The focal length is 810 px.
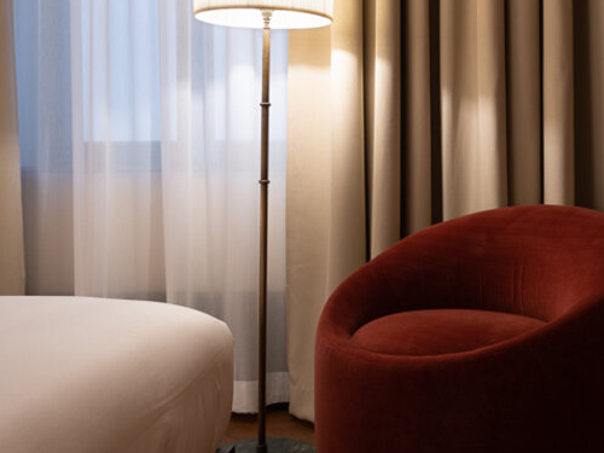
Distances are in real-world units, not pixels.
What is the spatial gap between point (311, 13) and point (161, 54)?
2.26ft

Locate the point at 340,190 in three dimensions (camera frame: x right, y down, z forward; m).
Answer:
(0.12, -0.11, 2.44)

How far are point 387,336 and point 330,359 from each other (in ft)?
0.43

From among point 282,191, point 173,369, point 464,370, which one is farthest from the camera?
point 282,191

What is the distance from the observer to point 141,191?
107 inches

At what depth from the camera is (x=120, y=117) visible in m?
2.73

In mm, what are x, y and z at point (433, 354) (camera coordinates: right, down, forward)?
(271, 264, 1656)

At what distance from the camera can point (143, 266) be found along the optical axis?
9.02 ft

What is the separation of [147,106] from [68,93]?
0.89 ft

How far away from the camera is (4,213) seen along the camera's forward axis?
9.00 feet

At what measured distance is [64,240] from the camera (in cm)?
283

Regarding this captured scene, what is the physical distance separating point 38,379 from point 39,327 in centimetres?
28

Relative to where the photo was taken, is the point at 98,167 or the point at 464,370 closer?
the point at 464,370

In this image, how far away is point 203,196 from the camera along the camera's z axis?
2675mm

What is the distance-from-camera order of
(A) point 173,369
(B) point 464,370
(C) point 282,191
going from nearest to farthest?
(A) point 173,369 → (B) point 464,370 → (C) point 282,191

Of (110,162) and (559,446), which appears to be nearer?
(559,446)

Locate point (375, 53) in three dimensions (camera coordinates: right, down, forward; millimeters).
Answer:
(222, -521, 2418)

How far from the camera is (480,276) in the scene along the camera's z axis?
2.07m

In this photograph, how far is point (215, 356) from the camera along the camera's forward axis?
135cm

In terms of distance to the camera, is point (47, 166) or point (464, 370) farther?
point (47, 166)

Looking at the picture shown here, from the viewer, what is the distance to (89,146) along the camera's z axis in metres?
2.73

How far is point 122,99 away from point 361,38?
813mm

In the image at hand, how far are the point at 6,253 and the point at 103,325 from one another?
163cm
